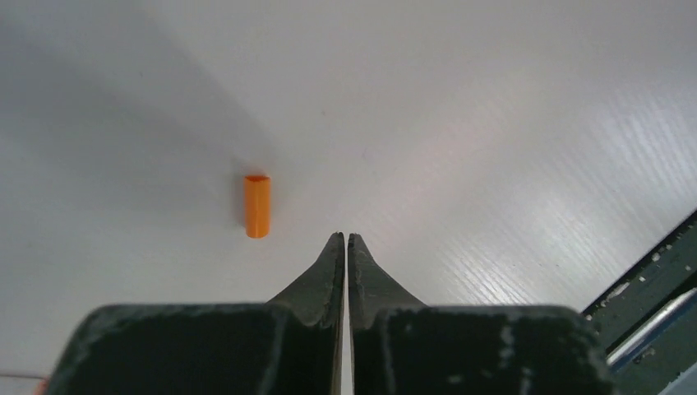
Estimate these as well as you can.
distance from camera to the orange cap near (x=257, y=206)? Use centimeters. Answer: 17.7
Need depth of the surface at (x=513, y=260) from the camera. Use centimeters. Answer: 22.6
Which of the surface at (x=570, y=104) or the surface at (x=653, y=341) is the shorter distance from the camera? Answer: surface at (x=570, y=104)
